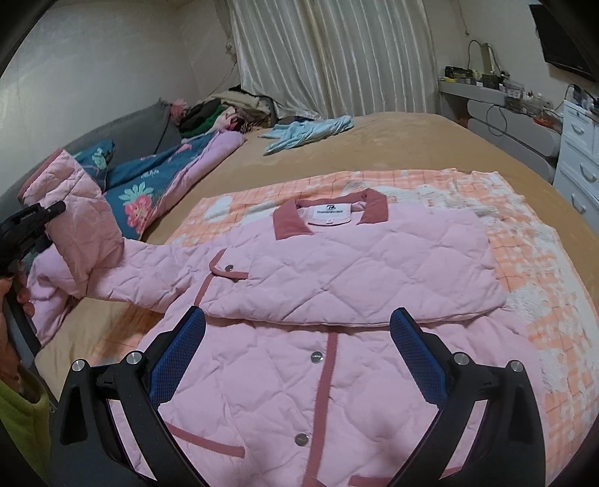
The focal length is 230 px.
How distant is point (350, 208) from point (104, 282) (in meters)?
0.51

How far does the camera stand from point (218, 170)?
1047mm

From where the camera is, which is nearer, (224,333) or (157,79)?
(224,333)

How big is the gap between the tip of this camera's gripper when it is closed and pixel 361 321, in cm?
14.5

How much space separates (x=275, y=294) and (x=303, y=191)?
37.9 cm

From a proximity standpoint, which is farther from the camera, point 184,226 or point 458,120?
point 458,120

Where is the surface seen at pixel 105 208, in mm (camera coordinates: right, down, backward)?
(-345, -68, -301)

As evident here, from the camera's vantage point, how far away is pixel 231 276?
0.34 metres

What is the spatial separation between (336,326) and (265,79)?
107.67 inches

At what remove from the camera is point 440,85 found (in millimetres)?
1765

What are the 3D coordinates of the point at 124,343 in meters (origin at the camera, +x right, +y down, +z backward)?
(-0.342, 0.192, -0.328)

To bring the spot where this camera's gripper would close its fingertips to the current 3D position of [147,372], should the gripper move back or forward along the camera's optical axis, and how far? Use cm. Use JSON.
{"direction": "back", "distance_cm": 6.9}

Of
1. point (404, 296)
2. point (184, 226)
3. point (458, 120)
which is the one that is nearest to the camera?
point (404, 296)

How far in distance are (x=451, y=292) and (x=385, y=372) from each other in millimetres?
127

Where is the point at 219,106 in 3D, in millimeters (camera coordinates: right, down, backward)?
(-735, -1308, -1775)

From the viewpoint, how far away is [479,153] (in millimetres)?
610

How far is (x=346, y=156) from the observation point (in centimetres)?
76.3

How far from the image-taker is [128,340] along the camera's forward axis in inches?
13.13

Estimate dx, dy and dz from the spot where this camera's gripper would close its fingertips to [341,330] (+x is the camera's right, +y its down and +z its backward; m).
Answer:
(0.051, 0.065, -0.132)

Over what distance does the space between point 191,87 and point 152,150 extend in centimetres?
139.6

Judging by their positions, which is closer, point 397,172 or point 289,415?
point 289,415

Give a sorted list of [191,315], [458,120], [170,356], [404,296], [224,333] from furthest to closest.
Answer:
[458,120] > [224,333] > [404,296] > [191,315] > [170,356]

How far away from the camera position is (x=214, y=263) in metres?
0.37

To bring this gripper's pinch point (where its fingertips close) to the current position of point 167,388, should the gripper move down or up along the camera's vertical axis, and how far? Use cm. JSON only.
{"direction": "down", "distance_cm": 1.8}

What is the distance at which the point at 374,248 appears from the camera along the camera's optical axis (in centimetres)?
31.4

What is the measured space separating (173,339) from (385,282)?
24.2 cm

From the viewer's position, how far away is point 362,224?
367mm
